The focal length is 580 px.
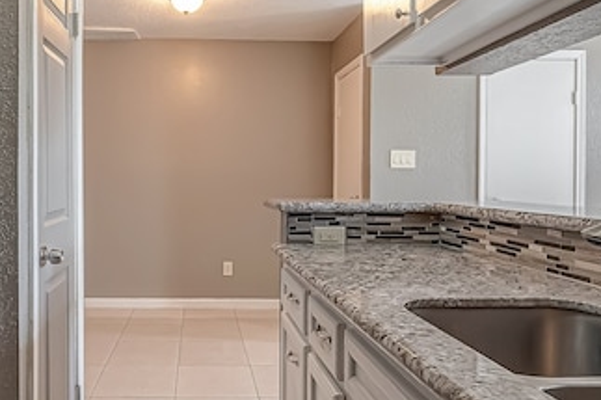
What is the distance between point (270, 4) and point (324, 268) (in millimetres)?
3003

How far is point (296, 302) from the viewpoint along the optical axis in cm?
187

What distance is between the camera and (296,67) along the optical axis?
522 centimetres

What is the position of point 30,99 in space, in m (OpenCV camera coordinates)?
(-0.80, -0.30, 1.61)

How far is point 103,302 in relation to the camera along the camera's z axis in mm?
4944

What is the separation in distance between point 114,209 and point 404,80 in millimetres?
2781

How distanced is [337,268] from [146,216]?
370 centimetres

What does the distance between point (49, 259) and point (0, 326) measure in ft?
0.95

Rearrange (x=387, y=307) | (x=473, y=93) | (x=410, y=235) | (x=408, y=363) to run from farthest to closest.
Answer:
(x=473, y=93) > (x=410, y=235) > (x=387, y=307) > (x=408, y=363)

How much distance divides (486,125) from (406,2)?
194 cm

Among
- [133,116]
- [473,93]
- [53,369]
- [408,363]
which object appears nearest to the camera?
[408,363]

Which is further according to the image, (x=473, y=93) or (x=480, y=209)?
(x=473, y=93)

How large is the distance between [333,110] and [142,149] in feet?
5.68

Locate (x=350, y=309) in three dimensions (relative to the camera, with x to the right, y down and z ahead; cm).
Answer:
(9, 21, 114)

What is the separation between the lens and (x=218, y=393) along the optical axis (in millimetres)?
3162

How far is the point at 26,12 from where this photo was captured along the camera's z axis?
158cm

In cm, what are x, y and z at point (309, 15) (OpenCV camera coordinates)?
(5, -141, 446)

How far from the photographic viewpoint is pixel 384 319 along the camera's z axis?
1040 millimetres

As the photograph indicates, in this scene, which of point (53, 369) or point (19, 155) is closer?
point (19, 155)

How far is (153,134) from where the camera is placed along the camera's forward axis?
16.4 ft

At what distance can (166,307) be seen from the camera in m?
5.05

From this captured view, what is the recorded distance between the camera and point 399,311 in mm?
1110
